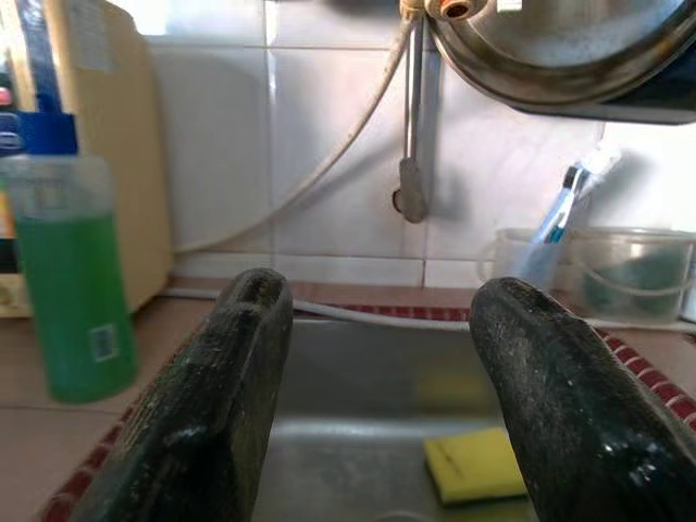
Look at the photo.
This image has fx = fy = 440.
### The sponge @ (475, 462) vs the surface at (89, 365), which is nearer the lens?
For the sponge @ (475, 462) versus the surface at (89, 365), closer to the camera is the surface at (89, 365).

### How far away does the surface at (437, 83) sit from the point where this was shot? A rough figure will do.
The camera sees the surface at (437, 83) at a depth of 486 mm.

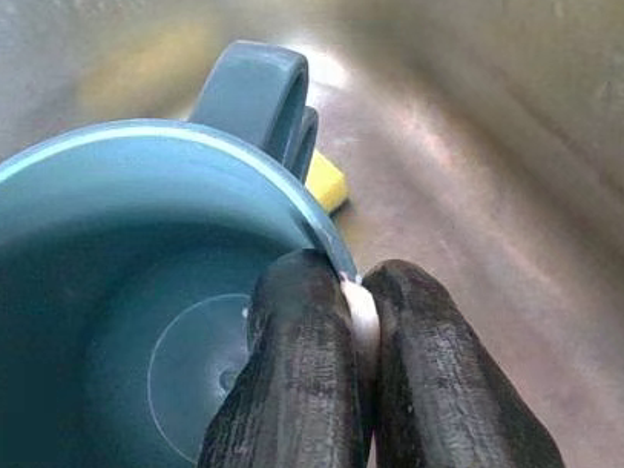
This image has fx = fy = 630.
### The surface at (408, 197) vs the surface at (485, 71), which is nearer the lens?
For the surface at (408, 197) versus the surface at (485, 71), closer to the camera is the surface at (485, 71).

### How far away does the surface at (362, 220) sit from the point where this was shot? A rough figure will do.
The camera sees the surface at (362, 220) at a depth of 289 mm.

